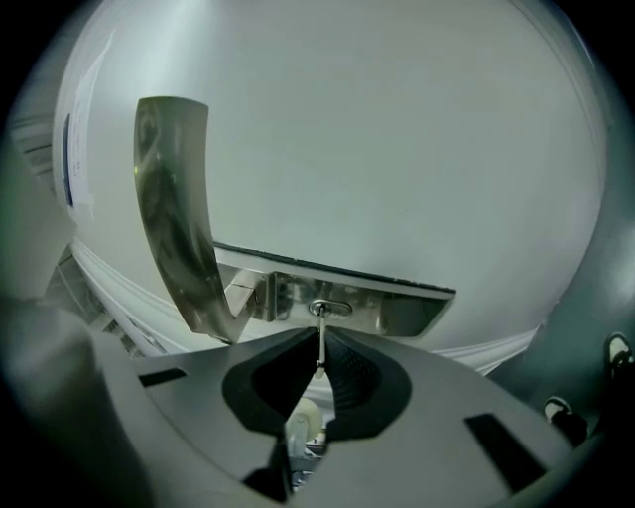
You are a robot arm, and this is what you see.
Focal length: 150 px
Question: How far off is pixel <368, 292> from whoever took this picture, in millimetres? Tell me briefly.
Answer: From the viewpoint of this photo, pixel <368, 292> is 116 millimetres away.

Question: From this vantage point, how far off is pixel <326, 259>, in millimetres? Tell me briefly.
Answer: From the lens, pixel <326, 259> is about 115 millimetres away.

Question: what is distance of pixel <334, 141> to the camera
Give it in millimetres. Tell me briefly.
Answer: From where the picture was taken, pixel <334, 141> is about 78 millimetres away.

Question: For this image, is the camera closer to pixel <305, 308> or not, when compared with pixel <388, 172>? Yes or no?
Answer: no

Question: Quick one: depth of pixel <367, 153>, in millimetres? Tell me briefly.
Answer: The depth of pixel <367, 153> is 80 millimetres.

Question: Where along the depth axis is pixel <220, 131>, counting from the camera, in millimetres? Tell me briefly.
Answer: Along the camera's viewing axis, pixel <220, 131> is 75 millimetres out.

